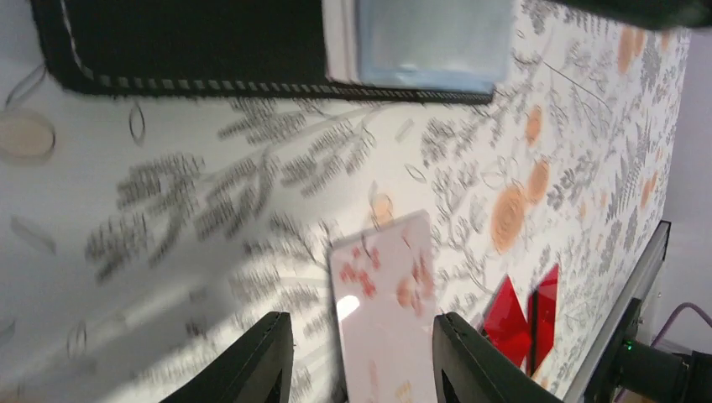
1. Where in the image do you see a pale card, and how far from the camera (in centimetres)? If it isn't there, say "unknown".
column 382, row 311, 14.0 centimeters
